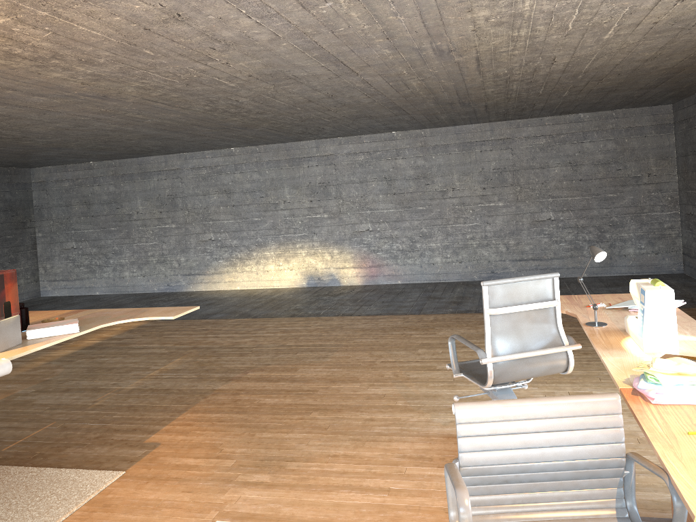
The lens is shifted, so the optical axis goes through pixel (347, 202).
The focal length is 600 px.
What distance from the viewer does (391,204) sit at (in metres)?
10.3

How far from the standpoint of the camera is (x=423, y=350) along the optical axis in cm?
559

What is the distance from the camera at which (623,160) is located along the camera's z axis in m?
9.37

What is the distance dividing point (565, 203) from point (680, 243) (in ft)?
5.83

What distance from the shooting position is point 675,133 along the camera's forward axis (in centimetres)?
909

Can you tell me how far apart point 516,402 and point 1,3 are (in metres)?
2.82

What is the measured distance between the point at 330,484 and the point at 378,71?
3226 mm

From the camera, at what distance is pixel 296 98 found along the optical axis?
19.9ft

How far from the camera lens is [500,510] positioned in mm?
1767

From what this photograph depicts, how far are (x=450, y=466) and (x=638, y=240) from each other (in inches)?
344

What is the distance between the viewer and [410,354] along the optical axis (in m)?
5.49

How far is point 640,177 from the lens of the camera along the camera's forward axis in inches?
367

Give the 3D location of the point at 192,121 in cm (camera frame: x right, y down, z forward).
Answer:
(-186, -97, 716)

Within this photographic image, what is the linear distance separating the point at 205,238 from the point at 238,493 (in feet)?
27.5

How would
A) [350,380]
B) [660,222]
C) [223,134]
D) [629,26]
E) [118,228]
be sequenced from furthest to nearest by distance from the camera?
[118,228], [660,222], [223,134], [350,380], [629,26]

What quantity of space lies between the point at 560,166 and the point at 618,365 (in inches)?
302

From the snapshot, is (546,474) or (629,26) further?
(629,26)

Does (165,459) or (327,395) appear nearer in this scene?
(165,459)

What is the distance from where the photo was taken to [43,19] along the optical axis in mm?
3094

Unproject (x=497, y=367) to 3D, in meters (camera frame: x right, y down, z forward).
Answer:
(0.75, 0.82, 2.99)

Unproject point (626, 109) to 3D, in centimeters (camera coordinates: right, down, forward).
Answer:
(433, -146, 934)

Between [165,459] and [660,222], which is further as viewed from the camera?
[660,222]

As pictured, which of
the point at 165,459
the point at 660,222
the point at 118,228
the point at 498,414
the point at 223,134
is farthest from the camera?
the point at 118,228
